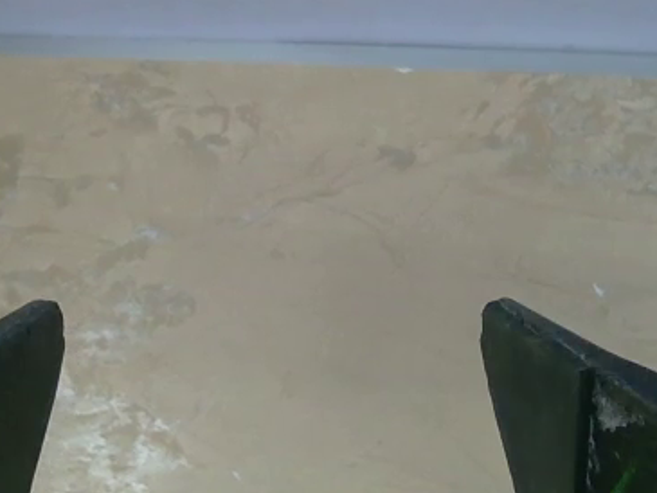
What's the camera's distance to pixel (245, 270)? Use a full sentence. From the lens, pixel (245, 270) is about 16.2 inches away.
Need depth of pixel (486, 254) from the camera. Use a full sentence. Measured from the camera, pixel (486, 254) is 15.5 inches away.
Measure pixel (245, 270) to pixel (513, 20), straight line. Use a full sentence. The distance separating pixel (245, 270) and pixel (513, 20) is roughly 9.0 inches.
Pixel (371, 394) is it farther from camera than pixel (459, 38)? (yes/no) no
